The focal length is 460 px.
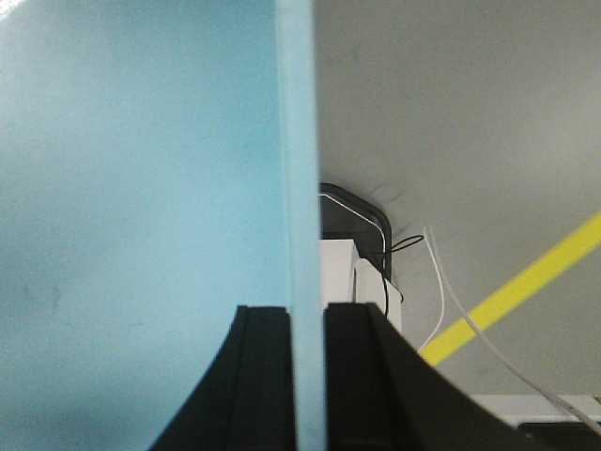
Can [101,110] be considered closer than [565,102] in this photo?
Yes

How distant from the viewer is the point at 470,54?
3.163 ft

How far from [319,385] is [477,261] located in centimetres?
100.2

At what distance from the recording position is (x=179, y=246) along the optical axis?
0.621 feet

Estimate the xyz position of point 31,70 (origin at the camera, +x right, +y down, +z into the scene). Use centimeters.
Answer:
(-10.1, -5.3, 17.4)

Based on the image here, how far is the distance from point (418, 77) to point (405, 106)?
0.066m

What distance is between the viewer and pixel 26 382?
0.668 ft

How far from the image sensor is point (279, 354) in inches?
3.72

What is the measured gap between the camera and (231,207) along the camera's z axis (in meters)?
0.189

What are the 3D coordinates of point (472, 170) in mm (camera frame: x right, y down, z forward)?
(369, -85, 983)

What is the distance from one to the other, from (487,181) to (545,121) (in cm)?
18.6

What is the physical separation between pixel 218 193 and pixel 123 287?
5.7 centimetres

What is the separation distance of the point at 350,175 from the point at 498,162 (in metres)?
0.313

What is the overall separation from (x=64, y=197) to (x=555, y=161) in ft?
3.522

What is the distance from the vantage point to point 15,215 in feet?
0.621

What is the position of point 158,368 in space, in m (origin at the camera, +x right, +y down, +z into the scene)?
(-0.063, 0.070, 0.204)

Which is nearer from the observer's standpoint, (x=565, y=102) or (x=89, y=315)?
(x=89, y=315)

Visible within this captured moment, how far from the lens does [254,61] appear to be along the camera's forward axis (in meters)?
0.181

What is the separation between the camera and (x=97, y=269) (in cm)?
19.2

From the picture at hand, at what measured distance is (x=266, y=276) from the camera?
197 millimetres

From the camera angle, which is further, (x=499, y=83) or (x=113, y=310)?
(x=499, y=83)
